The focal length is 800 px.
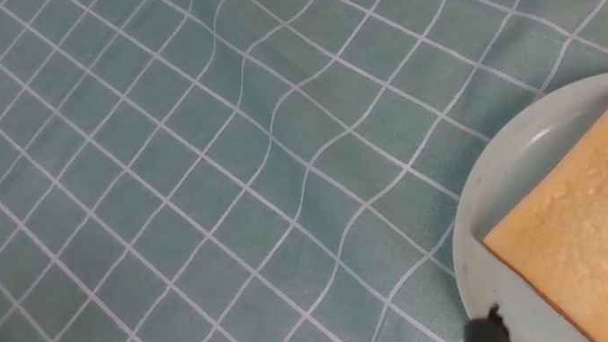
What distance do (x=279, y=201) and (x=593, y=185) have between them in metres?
0.21

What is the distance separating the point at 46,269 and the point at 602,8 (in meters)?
0.43

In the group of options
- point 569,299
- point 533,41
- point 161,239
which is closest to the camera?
point 569,299

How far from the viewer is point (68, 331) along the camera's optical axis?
0.58 m

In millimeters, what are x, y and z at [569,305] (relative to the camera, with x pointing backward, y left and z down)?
(-387, -131, 66)

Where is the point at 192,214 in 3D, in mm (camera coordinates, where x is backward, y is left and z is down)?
(-570, 77, 30)

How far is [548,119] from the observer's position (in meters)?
0.46

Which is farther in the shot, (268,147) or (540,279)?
(268,147)

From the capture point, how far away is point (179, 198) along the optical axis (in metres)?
0.58

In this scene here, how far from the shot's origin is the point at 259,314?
1.678 feet

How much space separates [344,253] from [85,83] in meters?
0.30

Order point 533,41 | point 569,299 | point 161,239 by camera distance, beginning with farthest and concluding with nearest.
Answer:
point 161,239 > point 533,41 > point 569,299

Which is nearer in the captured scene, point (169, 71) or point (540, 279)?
point (540, 279)

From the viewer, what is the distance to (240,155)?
1.872 feet

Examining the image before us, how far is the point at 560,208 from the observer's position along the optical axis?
16.11 inches

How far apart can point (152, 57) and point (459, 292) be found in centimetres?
33.9

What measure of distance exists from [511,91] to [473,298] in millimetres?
135

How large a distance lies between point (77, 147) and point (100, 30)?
0.11m

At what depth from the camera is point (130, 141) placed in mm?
627

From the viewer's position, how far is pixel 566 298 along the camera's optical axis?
0.39 metres

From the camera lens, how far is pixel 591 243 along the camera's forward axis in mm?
394

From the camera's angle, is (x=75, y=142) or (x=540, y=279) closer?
(x=540, y=279)

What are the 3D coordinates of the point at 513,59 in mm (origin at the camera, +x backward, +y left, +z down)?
(-494, -131, -70)
